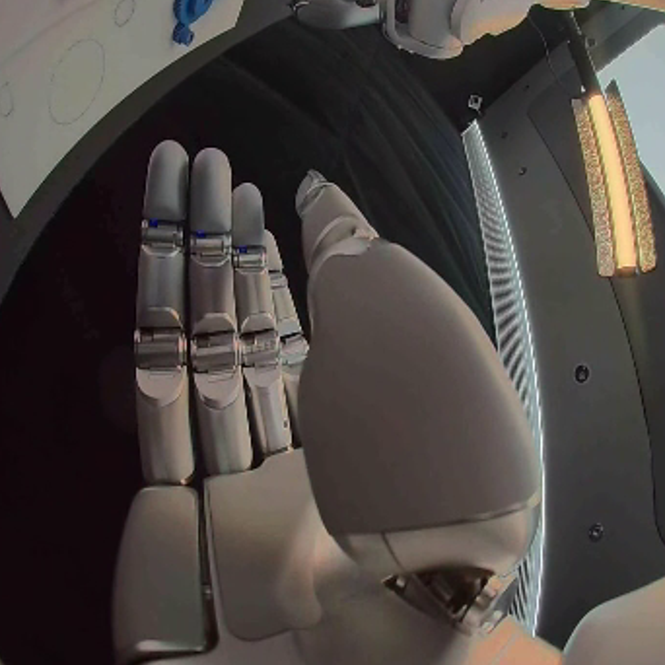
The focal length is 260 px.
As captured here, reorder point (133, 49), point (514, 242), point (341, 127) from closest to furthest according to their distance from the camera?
point (133, 49) < point (341, 127) < point (514, 242)

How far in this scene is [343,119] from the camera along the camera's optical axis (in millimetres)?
965

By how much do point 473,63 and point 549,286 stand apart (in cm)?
203.4

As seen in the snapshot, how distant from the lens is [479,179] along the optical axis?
79.25 inches

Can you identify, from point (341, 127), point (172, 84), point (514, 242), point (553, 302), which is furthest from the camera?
point (514, 242)

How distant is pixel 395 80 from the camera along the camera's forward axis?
1.545 meters

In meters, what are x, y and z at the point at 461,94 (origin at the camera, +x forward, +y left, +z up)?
(2.103, -1.391, 1.995)

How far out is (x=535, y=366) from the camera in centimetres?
122.5

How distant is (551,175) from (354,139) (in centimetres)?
155.5

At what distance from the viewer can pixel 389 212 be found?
1045 mm

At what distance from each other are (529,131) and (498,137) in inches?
14.86

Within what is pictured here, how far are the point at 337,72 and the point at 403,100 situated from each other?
2.451 ft

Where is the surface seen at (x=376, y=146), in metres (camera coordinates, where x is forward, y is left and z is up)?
(1.098, -0.207, 0.699)

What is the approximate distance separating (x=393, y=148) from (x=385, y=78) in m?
0.662

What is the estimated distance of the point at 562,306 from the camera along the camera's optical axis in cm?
115.1

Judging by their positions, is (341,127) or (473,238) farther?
(473,238)

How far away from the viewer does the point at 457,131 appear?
2357mm

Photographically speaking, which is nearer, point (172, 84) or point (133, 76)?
point (133, 76)

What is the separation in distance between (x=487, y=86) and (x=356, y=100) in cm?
207.5

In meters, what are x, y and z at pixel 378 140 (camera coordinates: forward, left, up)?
(1.123, -0.224, 0.743)

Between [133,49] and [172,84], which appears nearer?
[133,49]

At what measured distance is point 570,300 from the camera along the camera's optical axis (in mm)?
1112

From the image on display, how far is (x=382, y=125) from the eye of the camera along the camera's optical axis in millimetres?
1190
